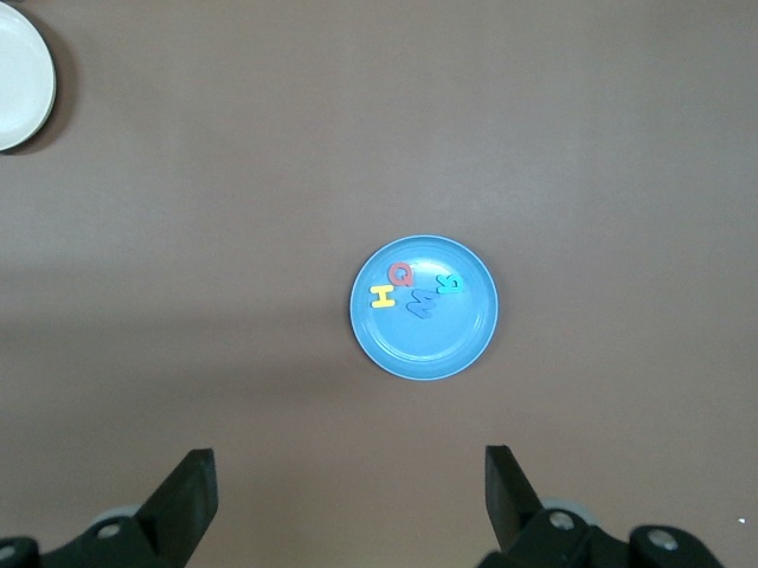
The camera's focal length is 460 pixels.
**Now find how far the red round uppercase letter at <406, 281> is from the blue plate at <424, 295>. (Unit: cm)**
My estimate is 3.1 centimetres.

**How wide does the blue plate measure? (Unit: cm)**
19.4 centimetres

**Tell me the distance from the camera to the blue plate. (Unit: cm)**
It's roughly 62.6 centimetres from the lens.

